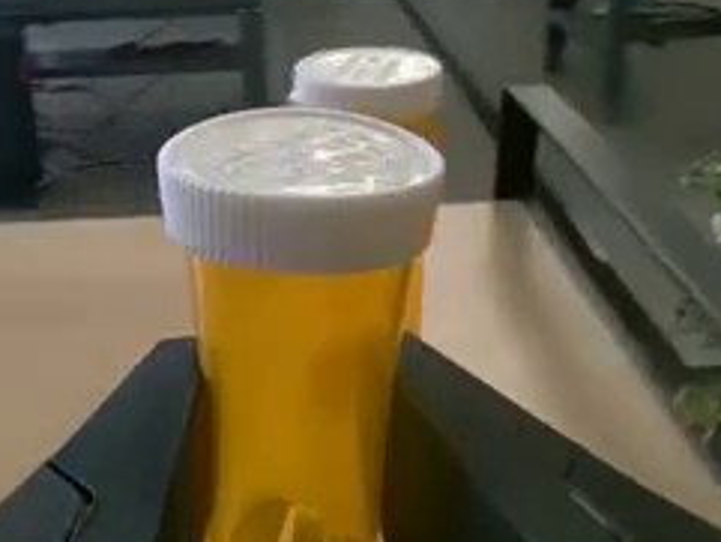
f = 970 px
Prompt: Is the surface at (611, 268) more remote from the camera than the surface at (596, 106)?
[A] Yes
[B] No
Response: [B]

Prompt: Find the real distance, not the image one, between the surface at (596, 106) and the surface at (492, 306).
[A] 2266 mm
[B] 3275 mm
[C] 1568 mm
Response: [B]

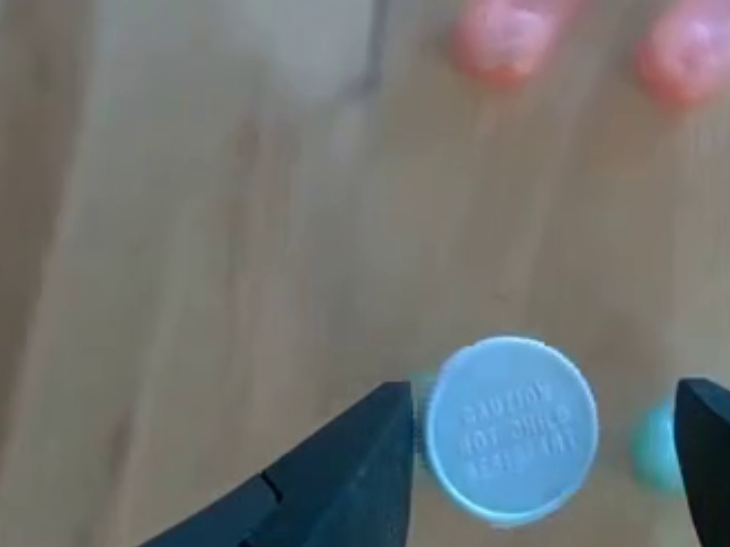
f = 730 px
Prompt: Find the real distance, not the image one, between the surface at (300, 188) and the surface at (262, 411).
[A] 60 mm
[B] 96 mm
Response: [B]

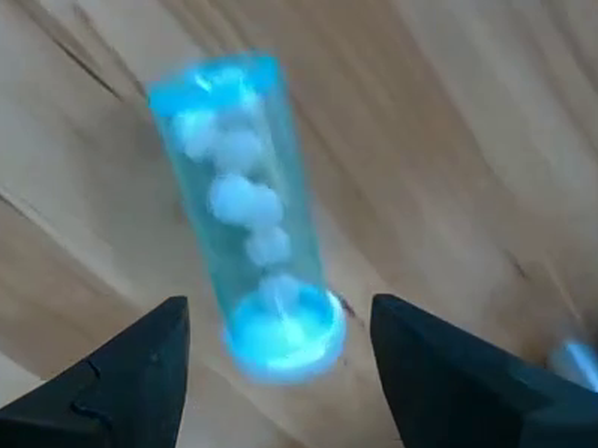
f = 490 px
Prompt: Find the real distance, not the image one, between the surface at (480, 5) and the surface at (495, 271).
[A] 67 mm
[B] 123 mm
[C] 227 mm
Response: [A]

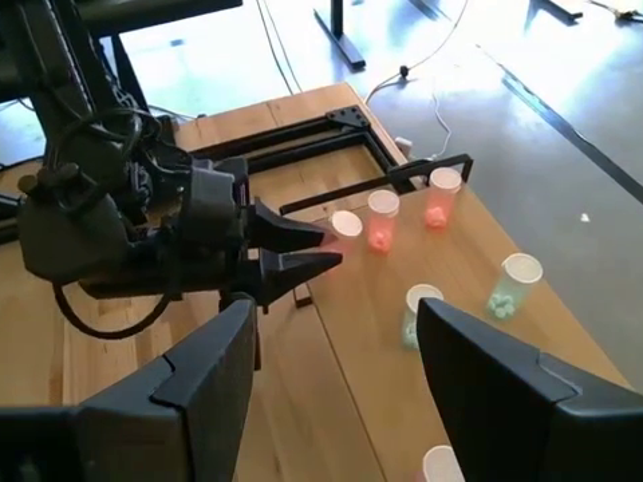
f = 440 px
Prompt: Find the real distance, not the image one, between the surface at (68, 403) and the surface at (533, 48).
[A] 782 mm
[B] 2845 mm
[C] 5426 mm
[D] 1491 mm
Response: [B]

